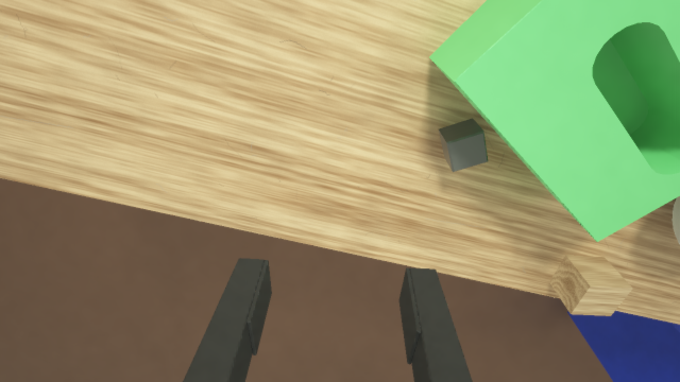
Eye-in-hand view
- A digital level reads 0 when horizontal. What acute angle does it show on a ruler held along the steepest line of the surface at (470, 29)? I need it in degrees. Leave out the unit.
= 90
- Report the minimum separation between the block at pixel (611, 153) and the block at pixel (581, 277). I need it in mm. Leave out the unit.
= 80
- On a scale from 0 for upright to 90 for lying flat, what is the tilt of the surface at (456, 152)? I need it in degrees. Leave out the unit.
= 89
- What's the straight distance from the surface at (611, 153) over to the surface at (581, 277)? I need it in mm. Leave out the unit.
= 160
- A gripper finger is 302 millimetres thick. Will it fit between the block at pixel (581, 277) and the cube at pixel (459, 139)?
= no
